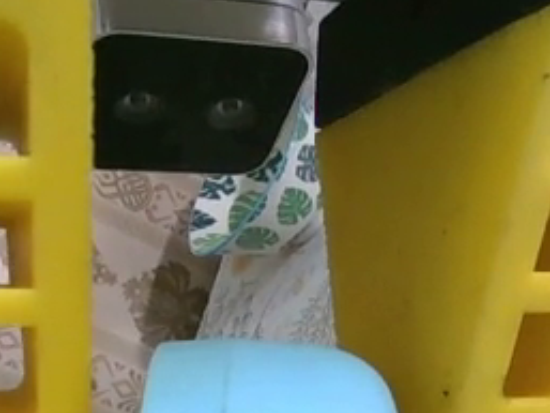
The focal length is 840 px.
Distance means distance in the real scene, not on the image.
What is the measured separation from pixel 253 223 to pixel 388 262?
367mm

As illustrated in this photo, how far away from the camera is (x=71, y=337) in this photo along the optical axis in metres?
0.067

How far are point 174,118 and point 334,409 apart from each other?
0.336 ft

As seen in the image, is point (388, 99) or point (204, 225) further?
point (204, 225)

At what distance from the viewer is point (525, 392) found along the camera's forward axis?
0.089m

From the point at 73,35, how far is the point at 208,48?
9.1 centimetres

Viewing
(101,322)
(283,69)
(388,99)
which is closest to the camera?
(388,99)

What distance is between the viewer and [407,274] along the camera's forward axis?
3.79 inches

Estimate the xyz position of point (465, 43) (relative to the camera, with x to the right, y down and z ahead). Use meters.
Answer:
(0.020, -0.016, 0.089)

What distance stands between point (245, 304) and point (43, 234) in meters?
0.492

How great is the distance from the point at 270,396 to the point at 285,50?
0.299 ft

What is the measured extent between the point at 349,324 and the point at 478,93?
38 millimetres

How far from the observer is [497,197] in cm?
8.0

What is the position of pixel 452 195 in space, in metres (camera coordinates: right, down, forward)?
(0.019, -0.001, 0.089)

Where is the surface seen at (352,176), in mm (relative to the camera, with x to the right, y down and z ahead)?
(10, -4, 115)

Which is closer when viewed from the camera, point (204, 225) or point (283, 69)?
point (283, 69)

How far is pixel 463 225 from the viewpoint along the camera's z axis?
0.085 m

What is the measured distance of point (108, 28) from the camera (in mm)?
145

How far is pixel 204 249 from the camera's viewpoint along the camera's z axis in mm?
523

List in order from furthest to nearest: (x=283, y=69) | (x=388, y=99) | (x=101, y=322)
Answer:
(x=101, y=322) → (x=283, y=69) → (x=388, y=99)

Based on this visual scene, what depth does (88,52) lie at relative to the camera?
6.2 cm

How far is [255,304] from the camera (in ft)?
1.765

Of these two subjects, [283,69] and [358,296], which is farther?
[283,69]
